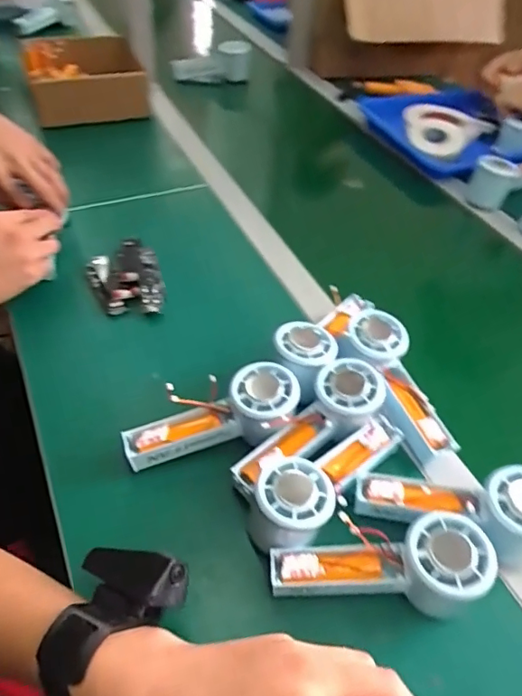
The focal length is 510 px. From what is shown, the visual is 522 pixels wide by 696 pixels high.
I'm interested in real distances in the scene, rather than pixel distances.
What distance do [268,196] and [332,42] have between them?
1.697 ft

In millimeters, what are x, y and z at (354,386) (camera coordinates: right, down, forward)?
(80, 33, 440)

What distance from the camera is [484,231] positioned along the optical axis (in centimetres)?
128.7

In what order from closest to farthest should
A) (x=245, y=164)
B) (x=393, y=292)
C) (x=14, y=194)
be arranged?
(x=14, y=194), (x=245, y=164), (x=393, y=292)

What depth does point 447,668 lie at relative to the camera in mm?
354

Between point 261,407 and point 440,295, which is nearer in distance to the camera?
point 261,407

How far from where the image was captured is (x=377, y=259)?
1.54 metres

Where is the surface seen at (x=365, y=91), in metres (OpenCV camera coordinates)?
(0.211, -0.517, 1.034)

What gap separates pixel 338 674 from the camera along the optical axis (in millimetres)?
267

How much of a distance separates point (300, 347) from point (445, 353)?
1.24 m

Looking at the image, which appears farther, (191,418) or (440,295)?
(440,295)

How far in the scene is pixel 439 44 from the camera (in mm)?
1048

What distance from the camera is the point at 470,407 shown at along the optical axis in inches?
61.14

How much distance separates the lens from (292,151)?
1.31 m

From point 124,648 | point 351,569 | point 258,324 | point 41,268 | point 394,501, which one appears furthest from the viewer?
point 258,324

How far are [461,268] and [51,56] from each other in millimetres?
1100

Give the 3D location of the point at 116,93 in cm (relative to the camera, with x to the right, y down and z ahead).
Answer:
(-24.3, -42.6, 85.8)

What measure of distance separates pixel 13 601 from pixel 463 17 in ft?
3.94

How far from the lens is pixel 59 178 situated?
0.65m

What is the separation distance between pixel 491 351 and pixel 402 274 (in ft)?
1.11

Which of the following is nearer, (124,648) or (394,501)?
(124,648)

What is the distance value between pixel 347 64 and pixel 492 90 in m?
0.32

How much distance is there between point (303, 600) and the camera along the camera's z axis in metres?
0.38
